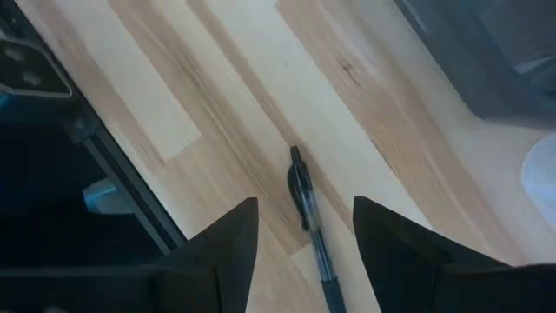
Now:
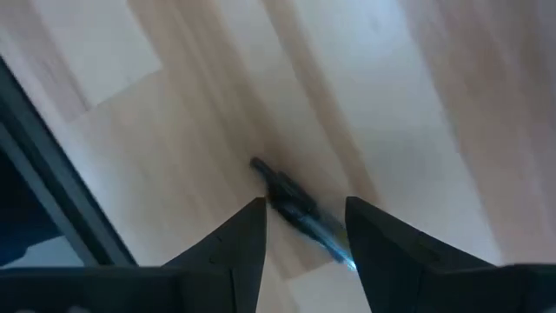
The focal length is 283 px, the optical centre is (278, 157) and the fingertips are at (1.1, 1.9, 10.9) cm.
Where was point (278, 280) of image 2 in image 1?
[285, 255]
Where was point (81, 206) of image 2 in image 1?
[164, 224]
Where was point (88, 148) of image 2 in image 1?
[165, 188]
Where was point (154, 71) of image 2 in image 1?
[197, 137]
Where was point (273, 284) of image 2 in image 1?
[282, 258]
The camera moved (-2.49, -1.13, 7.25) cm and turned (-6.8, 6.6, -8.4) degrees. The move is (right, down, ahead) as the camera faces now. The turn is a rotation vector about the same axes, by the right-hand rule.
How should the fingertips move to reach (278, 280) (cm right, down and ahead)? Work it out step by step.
Match in image 1: (285, 255)
Lens distortion: small
Corrected for the turn = (285, 255) rotated by (6.8, -6.6, 8.4) degrees = (241, 217)
Parallax in y = 217 - 280 = -63 px
Pixels from centre = 217 - 157 = 60 px
Depth = (focal length × move down - pixels from centre × move ahead) / parallax = (283 × (-1.13) - 60 × 7.25) / (-63) = (-319.79 - 435) / (-63) = -754.79 / (-63) = 12.0 cm
Right of the camera = (x - centre x) × depth / focal length = (278 - 278) × 12.0 / 283 = 0.0 cm
Down from the camera = (y - centre y) × depth / focal length = (280 - 157) × 12.0 / 283 = 5.2 cm
From the fingertips = (right, down, depth) - fingertips = (0.0, 5.2, 12.0) - (1.1, 1.9, 10.9) = (-1.1, 3.3, 1.1) cm
Between the fingers? no
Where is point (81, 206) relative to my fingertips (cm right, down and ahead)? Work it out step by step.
Match in image 1: (164, 224)
Lens distortion: small
Corrected for the turn = (164, 224) rotated by (6.8, -6.6, 8.4) degrees = (120, 172)
Parallax in x = 120 - 81 = 39 px
Pixels from centre = 120 - 278 = -158 px
Depth = (focal length × move right - pixels from centre × move ahead) / parallax = (283 × (-2.49) - (-158) × 7.25) / 39 = (-704.67 - (-1145.5)) / 39 = 440.83 / 39 = 11.3 cm
Right of the camera ≈ -8.0 cm
Down from the camera ≈ 2.0 cm
From the fingertips = (right, down, depth) - fingertips = (-8.0, 2.0, 11.3) - (1.1, 1.9, 10.9) = (-9.1, 0.1, 0.4) cm
Between the fingers? no
